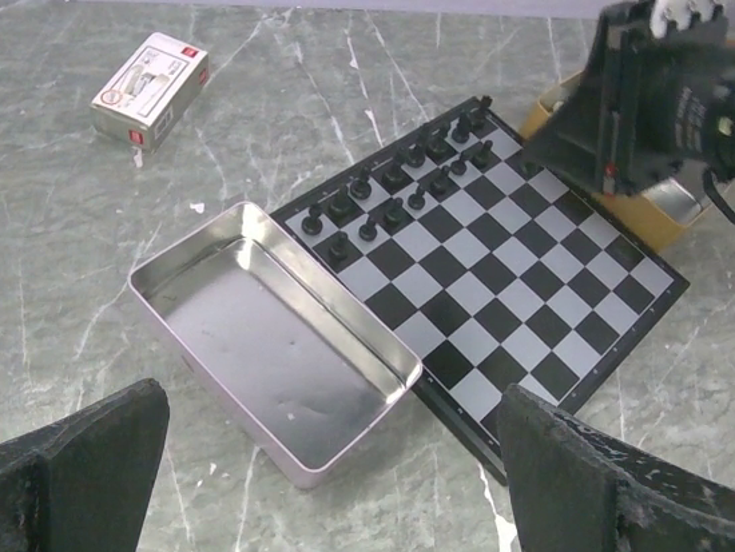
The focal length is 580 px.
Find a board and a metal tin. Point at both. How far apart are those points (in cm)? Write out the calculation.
Board: pixel (519, 288), depth: about 49.4 cm
Metal tin: pixel (310, 370), depth: about 43.8 cm
Offset across the image: about 18.6 cm
Depth offset = 49.4 - 43.8 = 5.6 cm
Distance = sqrt(offset across the image^2 + depth offset^2) = sqrt(18.6^2 + 5.6^2) = 19.4 cm
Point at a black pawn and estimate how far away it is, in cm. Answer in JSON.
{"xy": [310, 223], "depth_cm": 47.9}
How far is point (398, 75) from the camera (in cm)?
61.6
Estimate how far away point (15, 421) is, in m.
0.39
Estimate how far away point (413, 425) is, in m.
0.44
